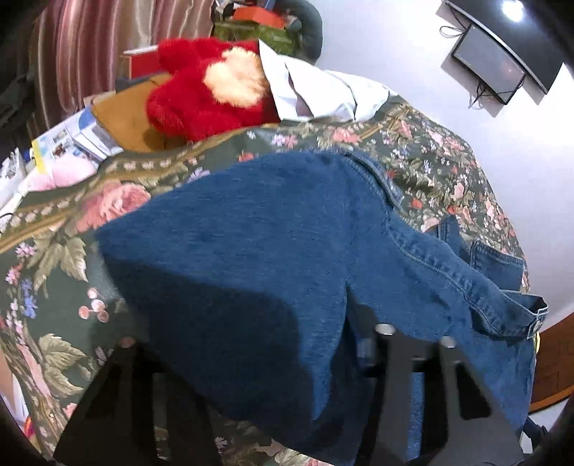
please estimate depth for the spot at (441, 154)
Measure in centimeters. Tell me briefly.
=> The depth of the spot at (441, 154) is 39.4 cm.
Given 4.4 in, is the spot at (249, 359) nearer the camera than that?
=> Yes.
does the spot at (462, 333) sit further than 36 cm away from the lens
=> No.
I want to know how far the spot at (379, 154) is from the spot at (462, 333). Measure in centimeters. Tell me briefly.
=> Taking depth into account, the spot at (379, 154) and the spot at (462, 333) are 24.1 cm apart.
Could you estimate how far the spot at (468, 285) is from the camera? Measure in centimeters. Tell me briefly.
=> From the lens, the spot at (468, 285) is about 16.5 cm away.
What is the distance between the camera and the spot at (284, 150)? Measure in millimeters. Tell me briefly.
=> Relative to the camera, the spot at (284, 150) sits at a depth of 206 mm.
